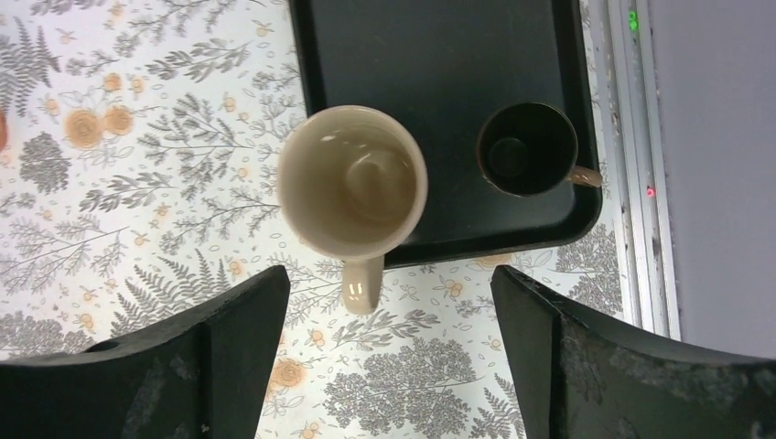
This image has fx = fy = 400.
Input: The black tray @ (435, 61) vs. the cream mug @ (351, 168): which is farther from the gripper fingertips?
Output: The black tray
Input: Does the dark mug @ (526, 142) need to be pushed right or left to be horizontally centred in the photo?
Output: Left
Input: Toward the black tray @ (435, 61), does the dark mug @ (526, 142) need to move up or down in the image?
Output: Up
